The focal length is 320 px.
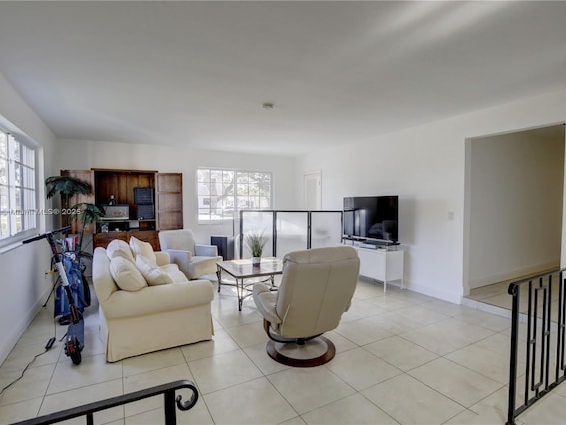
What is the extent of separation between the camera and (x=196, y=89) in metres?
3.24

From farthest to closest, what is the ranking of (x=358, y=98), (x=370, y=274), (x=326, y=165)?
1. (x=326, y=165)
2. (x=370, y=274)
3. (x=358, y=98)

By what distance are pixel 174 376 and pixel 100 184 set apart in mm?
4602

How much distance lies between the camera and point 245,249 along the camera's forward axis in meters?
6.16

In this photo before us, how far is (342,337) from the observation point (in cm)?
328

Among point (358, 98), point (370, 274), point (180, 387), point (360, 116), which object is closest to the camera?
point (180, 387)

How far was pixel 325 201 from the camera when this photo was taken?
680 centimetres

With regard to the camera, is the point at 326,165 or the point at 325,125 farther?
the point at 326,165

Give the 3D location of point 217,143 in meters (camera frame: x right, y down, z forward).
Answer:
(-1.25, -1.33, 6.05)

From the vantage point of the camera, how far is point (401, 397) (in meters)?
2.30

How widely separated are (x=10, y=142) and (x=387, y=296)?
5135 millimetres

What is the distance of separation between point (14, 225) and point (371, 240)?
15.8ft

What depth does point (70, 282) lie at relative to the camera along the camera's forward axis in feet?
12.2

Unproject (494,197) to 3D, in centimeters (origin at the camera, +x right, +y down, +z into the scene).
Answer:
(326, -24, 502)

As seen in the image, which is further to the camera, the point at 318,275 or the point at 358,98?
the point at 358,98

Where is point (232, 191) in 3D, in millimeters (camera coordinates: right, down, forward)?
(-1139, -484, 7128)

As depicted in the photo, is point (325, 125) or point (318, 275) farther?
point (325, 125)

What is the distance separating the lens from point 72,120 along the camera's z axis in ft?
14.1

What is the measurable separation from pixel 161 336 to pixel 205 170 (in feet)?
14.5

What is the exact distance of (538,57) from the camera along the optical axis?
269cm

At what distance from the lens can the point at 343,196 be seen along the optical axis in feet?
20.7

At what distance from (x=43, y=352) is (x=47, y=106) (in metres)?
2.74

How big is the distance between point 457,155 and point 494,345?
240 centimetres
